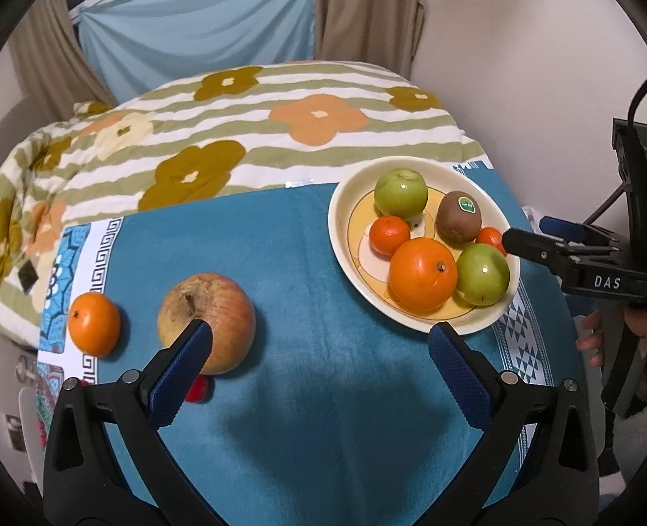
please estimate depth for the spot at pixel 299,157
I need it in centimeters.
58.7
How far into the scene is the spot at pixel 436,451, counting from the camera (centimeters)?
15.4
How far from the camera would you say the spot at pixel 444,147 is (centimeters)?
60.9
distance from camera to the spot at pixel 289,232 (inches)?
9.9
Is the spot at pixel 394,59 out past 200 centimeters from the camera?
nope
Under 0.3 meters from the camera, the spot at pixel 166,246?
yep
